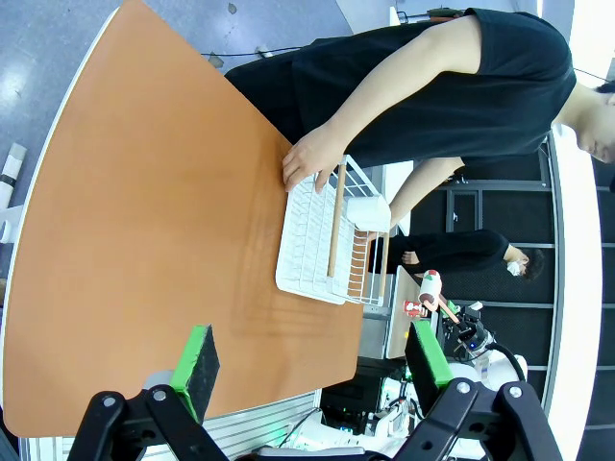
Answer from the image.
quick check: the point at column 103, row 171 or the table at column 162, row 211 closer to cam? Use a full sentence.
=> Measured from the camera, the closer of the point at column 103, row 171 and the table at column 162, row 211 is the point at column 103, row 171.
